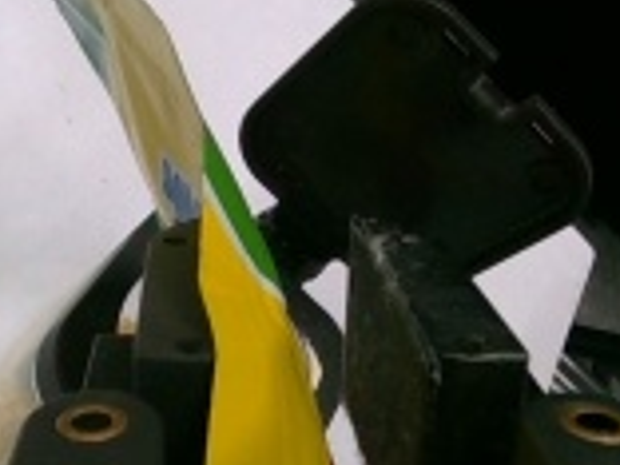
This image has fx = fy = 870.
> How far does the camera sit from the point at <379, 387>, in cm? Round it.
10 cm
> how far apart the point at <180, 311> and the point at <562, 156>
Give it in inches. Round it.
5 in
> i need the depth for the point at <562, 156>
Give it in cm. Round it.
21 cm
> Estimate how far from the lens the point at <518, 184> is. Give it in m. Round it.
0.21 m
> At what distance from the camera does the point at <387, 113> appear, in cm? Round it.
22 cm
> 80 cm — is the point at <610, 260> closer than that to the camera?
no
